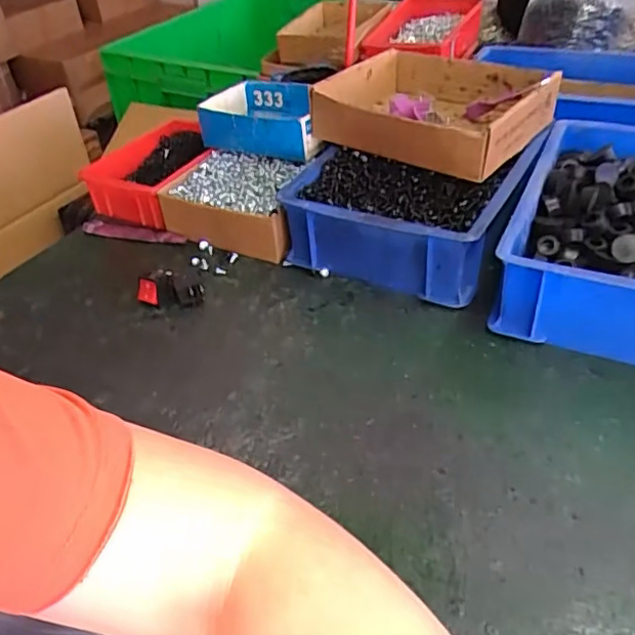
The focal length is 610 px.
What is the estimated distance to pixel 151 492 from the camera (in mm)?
236

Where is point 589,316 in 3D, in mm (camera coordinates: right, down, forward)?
(215, -1, 491)

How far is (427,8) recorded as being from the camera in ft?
3.23

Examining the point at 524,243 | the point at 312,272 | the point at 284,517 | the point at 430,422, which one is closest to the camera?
the point at 284,517

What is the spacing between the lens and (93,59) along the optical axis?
2.41 metres

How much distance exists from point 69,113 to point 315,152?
23.54 inches

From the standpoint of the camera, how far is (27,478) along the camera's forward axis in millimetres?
205

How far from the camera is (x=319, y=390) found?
50.4cm

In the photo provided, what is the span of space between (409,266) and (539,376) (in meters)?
0.15

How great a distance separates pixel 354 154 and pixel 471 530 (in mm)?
410

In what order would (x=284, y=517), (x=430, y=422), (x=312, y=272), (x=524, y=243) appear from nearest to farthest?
(x=284, y=517) < (x=430, y=422) < (x=524, y=243) < (x=312, y=272)

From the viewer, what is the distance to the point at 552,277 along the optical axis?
479 millimetres

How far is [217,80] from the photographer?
1.11 metres

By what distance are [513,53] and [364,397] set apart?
2.105ft

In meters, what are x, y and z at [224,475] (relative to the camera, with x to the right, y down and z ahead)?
(-0.039, 0.067, 0.255)

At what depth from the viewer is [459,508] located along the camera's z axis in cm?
41.4

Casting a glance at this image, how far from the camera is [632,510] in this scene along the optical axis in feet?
1.34

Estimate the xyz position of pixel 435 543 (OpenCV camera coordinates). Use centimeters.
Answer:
(7.5, 14.4, 39.2)

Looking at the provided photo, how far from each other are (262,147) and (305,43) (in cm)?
31.5

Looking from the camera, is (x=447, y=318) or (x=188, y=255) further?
(x=188, y=255)

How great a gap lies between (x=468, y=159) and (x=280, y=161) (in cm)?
22.7

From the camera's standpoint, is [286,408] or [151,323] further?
[151,323]

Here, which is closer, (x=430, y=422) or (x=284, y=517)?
(x=284, y=517)
